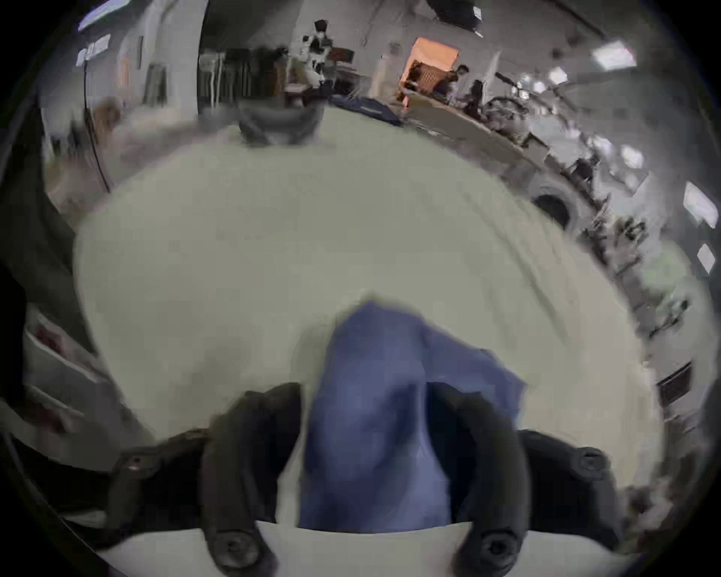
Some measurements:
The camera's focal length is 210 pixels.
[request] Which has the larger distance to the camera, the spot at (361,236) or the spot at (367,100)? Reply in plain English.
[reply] Between the spot at (361,236) and the spot at (367,100), the one lying at greater depth is the spot at (367,100).
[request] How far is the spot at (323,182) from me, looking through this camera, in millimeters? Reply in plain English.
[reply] Measured from the camera, the spot at (323,182) is 292 millimetres away.
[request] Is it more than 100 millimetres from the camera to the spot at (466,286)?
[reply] yes
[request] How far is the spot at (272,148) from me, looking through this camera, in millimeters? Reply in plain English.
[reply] The spot at (272,148) lies at roughly 313 millimetres from the camera.
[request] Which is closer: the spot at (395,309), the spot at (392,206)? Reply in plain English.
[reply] Of the two, the spot at (395,309) and the spot at (392,206), the one nearest the camera is the spot at (395,309).
